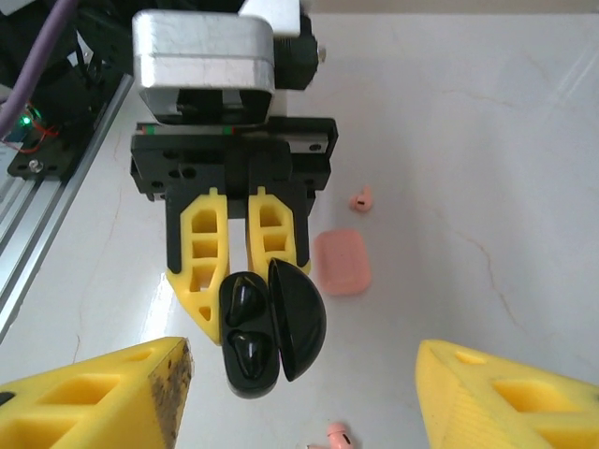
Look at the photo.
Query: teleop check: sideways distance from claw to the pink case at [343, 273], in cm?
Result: 3.5 cm right.
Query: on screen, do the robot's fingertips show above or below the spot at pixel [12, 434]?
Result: Above.
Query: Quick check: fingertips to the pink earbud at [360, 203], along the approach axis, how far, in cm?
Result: Roughly 25.8 cm.
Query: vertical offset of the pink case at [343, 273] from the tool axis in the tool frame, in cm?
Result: 10.1 cm down.
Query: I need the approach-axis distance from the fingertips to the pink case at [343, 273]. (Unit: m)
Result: Roughly 0.186 m.
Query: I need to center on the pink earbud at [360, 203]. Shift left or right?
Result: Right.
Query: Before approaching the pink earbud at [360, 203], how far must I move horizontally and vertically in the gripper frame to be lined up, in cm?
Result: 5.7 cm right / 6.8 cm down.
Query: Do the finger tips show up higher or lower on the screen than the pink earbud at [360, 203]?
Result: Lower.
